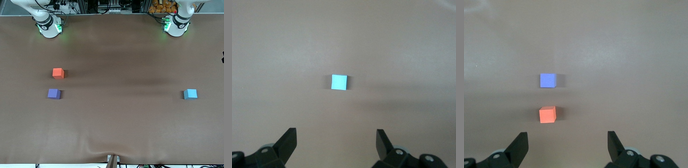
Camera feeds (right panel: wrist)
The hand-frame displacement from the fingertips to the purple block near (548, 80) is 108 millimetres to the left, 29 millimetres up and 430 millimetres forward.
